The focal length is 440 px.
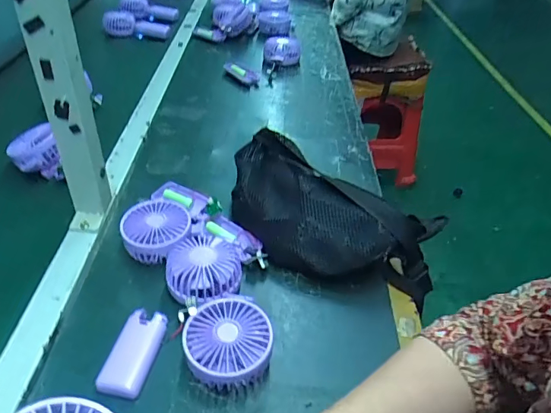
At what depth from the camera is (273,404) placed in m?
0.421

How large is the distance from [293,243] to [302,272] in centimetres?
3.8

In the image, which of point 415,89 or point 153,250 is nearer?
point 153,250

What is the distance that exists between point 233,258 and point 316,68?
0.704 metres

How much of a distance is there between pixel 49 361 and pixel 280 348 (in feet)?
0.785

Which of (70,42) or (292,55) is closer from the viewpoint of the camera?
(70,42)

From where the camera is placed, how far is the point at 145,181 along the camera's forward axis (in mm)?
702

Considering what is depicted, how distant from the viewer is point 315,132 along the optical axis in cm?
82.9

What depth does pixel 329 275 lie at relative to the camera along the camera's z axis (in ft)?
1.729

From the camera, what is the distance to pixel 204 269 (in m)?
0.488

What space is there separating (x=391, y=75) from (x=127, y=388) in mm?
1641

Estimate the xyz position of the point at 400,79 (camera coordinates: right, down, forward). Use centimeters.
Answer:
(49.5, -50.5, 177.0)

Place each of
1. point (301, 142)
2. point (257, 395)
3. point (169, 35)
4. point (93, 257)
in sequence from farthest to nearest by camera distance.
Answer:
1. point (169, 35)
2. point (301, 142)
3. point (93, 257)
4. point (257, 395)

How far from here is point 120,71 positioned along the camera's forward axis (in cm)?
145.8

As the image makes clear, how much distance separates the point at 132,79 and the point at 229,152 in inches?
36.08

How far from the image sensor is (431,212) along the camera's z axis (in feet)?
6.723

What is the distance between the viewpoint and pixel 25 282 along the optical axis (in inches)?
41.89

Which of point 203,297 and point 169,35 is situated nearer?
point 203,297

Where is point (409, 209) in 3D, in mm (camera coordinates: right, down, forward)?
(597, 15, 2003)

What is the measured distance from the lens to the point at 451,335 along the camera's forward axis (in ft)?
1.220

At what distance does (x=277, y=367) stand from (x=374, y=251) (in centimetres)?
17.2

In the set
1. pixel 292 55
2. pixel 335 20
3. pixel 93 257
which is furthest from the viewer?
pixel 335 20

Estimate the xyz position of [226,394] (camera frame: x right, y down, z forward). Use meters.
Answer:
(-0.047, 0.182, 0.422)
